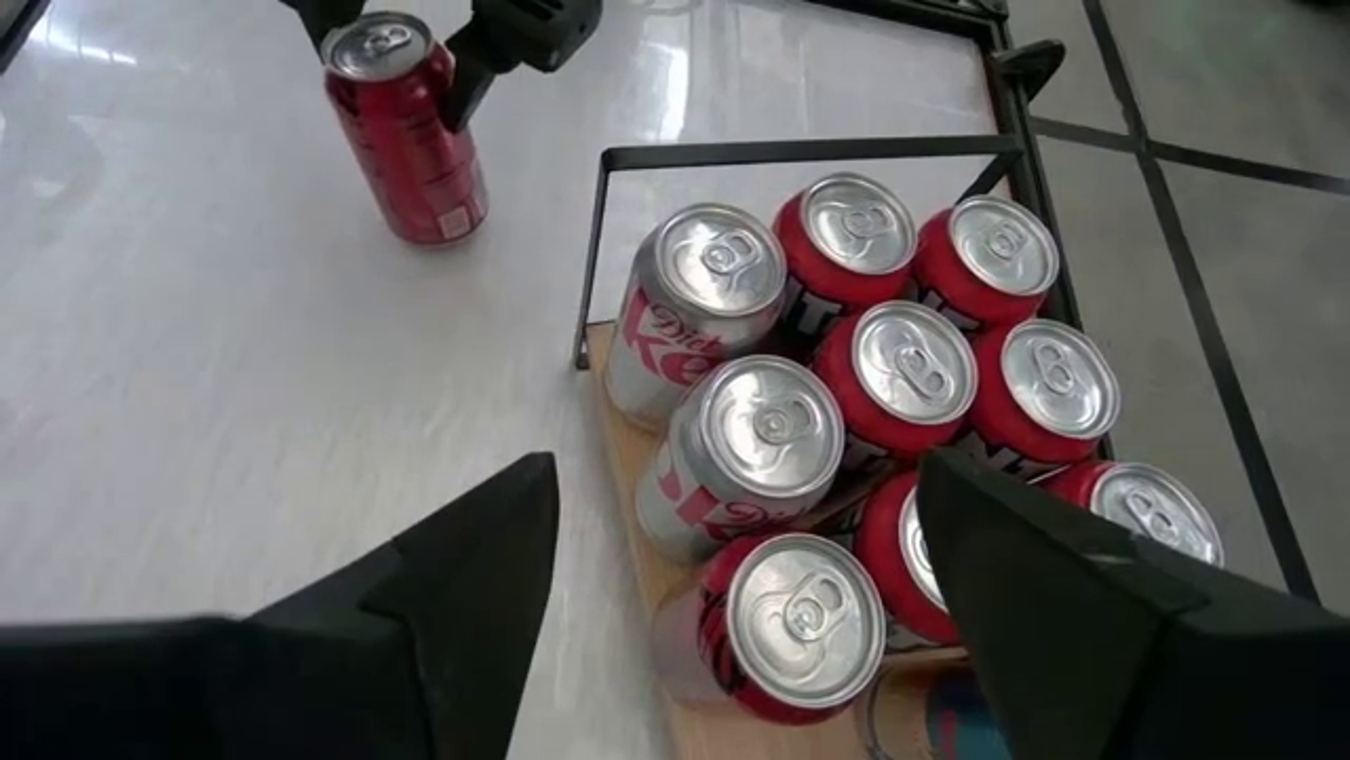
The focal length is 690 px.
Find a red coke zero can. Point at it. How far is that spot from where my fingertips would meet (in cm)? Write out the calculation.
Where the fingertips would meet: pixel (740, 499), depth: about 10.9 cm
Red coke zero can: pixel (986, 262), depth: about 30.2 cm
Forward = object depth - fingertip depth = 30.2 - 10.9 = 19.3 cm
Right of the fingertips: about 12.7 cm
Down from the fingertips: about -7.1 cm
Straight-line distance = sqrt(forward^2 + right^2 + down^2) = sqrt(19.3^2 + 12.7^2 + (-7.1)^2) = 24.2 cm
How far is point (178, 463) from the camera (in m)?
0.363
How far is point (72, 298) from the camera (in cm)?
38.8
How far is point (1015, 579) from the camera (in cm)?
8.4
